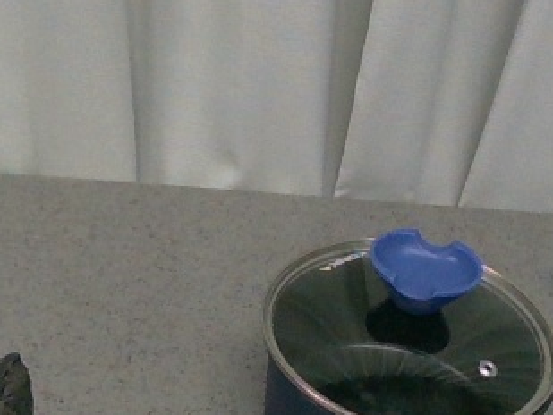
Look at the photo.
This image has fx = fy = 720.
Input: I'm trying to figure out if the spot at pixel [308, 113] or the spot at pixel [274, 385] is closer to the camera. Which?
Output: The spot at pixel [274, 385].
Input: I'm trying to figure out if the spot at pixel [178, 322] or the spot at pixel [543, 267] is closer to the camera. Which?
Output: The spot at pixel [178, 322].
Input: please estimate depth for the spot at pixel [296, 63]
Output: Around 25.2 in.
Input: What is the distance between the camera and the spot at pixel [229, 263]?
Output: Around 23.9 in.
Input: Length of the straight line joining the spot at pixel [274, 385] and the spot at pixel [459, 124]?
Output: Around 15.0 in.
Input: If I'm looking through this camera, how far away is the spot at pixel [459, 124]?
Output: Around 26.9 in.
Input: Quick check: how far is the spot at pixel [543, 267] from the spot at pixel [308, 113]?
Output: Around 9.9 in.
